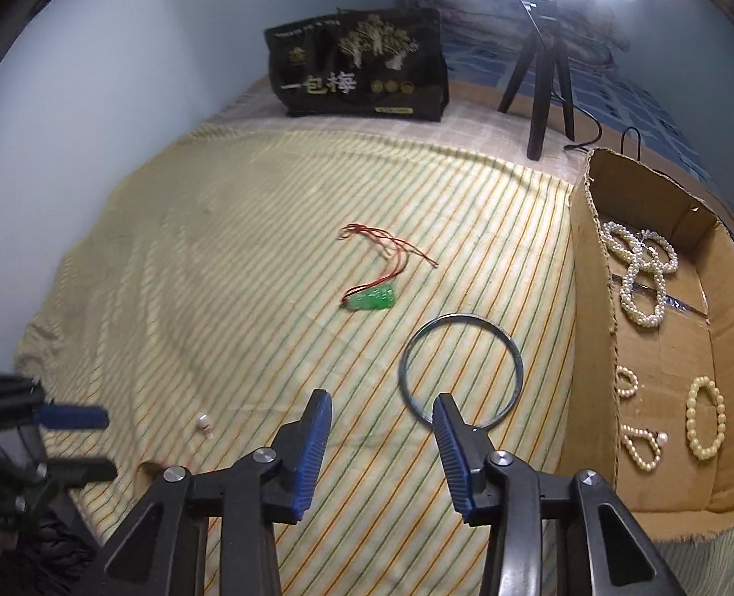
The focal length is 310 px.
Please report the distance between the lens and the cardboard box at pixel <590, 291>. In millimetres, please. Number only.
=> 136
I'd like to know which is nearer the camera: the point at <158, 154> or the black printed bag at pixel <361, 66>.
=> black printed bag at pixel <361, 66>
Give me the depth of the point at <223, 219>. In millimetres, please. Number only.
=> 263
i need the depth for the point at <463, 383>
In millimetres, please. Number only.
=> 157
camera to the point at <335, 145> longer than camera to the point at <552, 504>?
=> yes
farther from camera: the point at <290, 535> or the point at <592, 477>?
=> point at <290, 535>
